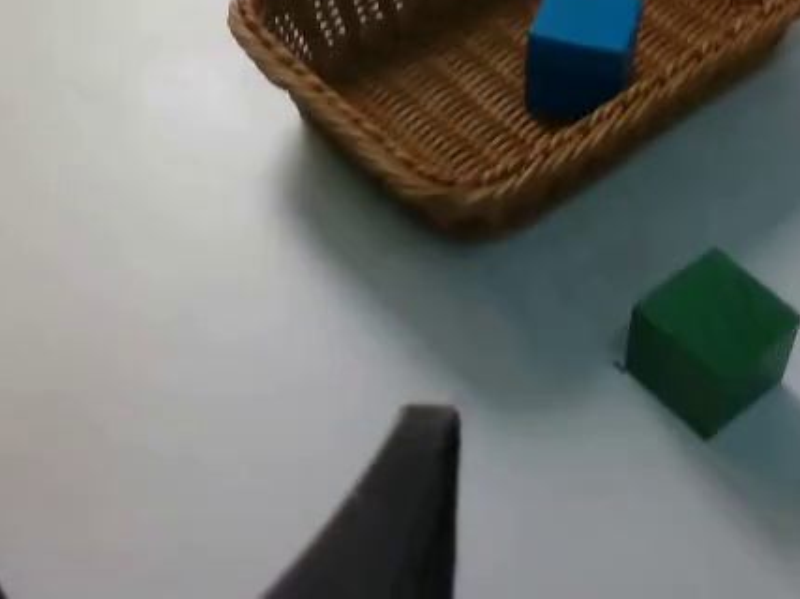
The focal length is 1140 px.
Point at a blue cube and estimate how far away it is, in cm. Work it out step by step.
Position in the image: (585, 27)
Opposite edges: (529, 44), (633, 60)
Size in the image = sqrt((633 - 529)^2 + (60 - 44)^2) = 105 px
Physical size: about 5.1 cm
Distance = focal length * physical size / size in the image = 1140 * 5.1 / 105 = 55.4 cm
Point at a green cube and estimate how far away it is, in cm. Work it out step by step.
Position in the image: (714, 332)
Opposite edges: (657, 397), (762, 283)
Size in the image = sqrt((762 - 657)^2 + (397 - 283)^2) = 155 px
Physical size: about 6.7 cm
Distance = focal length * physical size / size in the image = 1140 * 6.7 / 155 = 49.3 cm
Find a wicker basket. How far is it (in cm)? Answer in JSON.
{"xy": [388, 32], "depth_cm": 63.6}
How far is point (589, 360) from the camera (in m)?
0.51
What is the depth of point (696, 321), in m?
0.46
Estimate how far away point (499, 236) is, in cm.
55.2
